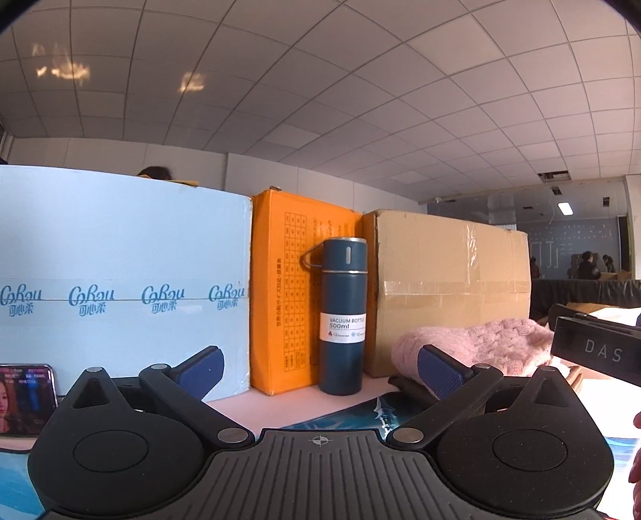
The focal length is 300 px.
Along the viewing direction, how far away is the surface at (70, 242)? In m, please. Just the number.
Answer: 0.222
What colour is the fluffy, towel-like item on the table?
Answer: Pink
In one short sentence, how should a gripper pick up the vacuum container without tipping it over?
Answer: Grip it firmly around the middle of its body and lift it straight up.
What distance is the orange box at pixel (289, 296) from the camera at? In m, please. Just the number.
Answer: 0.408
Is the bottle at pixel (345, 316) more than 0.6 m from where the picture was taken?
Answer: no
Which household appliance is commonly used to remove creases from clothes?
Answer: An iron
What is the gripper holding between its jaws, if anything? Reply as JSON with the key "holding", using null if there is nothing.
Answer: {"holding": null}
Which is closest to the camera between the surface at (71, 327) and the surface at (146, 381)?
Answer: surface at (146, 381)
